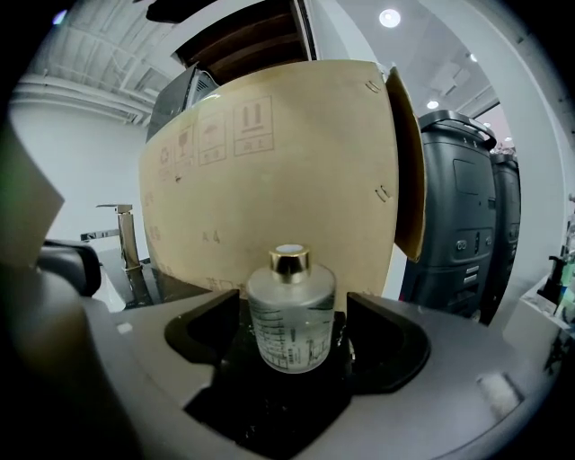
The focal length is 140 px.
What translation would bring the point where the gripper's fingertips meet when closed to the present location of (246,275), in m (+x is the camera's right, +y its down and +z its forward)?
(-0.056, 0.015, 0.077)

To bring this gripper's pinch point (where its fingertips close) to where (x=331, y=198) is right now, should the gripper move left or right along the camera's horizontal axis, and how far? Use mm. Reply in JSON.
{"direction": "right", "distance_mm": 49}

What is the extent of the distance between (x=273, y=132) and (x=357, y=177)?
10.0 centimetres

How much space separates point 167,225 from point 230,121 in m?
0.209

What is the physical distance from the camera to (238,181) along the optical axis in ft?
0.488

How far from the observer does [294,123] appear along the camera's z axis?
12.2 centimetres

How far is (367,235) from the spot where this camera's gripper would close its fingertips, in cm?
10.8

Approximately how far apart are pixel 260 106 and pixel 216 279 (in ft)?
0.835

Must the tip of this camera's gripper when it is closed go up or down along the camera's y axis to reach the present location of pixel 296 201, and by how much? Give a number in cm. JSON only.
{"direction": "up", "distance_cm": 8.1}

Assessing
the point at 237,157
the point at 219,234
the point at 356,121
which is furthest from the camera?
the point at 219,234

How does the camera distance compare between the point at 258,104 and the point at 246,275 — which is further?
the point at 246,275

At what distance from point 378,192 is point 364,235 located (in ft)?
0.162

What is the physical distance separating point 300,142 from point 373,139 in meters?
0.077

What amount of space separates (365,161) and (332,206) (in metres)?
0.059

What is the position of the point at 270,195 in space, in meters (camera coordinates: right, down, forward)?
(-0.022, -0.036, 0.147)

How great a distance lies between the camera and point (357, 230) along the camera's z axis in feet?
0.462

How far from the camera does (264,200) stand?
150 millimetres

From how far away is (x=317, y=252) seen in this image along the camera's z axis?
0.154 m

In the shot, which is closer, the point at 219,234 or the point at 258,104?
the point at 258,104

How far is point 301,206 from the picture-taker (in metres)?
0.144

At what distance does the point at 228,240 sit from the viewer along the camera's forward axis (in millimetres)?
174

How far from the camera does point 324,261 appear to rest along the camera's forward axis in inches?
6.15

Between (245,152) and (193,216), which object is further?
(193,216)

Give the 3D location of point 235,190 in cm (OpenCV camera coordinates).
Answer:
(-6.6, -4.4, 15.3)

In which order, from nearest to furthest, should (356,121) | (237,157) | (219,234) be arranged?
1. (356,121)
2. (237,157)
3. (219,234)

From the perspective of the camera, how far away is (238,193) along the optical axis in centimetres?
15.3

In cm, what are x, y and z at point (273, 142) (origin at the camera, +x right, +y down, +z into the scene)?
(-1.9, -9.2, 13.1)
